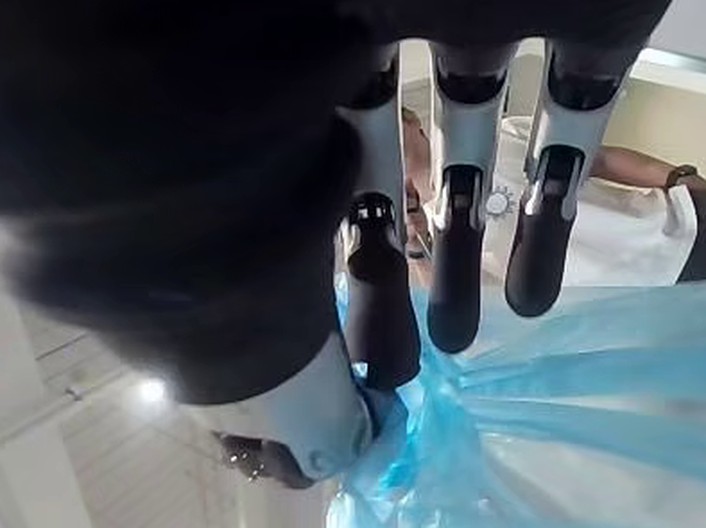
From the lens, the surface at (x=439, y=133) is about 14.6 centimeters away.
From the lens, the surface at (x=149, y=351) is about 6.9 centimeters away.
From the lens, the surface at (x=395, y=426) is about 12.8 centimeters away.
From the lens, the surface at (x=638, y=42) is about 9.1 centimeters away.
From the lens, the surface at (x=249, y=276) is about 6.4 centimeters away.
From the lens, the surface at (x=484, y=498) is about 14.0 centimeters away.
